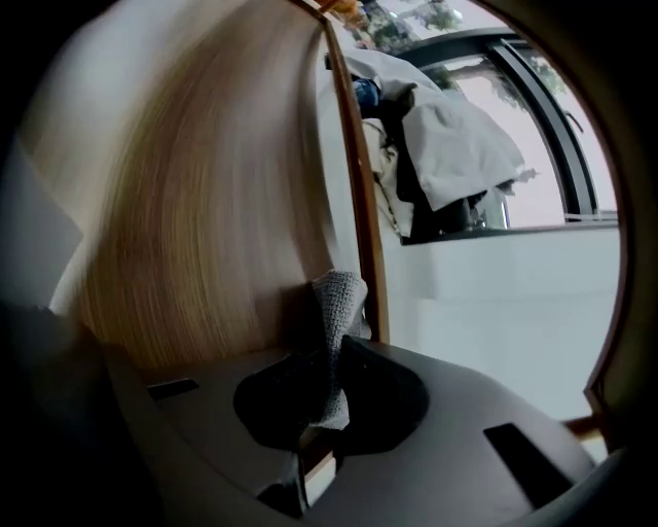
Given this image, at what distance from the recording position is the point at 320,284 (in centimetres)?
10.9

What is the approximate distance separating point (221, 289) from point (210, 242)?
0.082ft

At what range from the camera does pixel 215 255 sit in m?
0.069

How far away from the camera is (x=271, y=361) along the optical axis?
69 mm

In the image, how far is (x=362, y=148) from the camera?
0.133 m

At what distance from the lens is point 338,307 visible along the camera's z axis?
100 millimetres

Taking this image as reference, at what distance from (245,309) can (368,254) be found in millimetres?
104

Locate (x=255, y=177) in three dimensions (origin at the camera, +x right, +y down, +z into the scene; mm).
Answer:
(-52, -55, 88)

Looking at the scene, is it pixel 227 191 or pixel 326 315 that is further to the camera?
pixel 326 315

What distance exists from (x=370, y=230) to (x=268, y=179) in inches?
3.60

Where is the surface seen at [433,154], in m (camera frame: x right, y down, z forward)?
(0.150, -0.164, 0.187)

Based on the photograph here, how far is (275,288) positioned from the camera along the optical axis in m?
0.095

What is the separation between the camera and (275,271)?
96mm

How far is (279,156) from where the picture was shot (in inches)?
4.06

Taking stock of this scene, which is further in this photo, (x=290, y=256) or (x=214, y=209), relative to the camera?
(x=290, y=256)

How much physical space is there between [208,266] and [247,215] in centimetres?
3.7

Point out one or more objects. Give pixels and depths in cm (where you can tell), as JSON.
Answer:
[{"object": "wooden counter", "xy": [186, 206]}, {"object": "rail", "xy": [363, 196], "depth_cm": 13.4}, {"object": "grey cloth", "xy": [336, 299], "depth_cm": 10.1}]

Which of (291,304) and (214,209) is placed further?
(291,304)
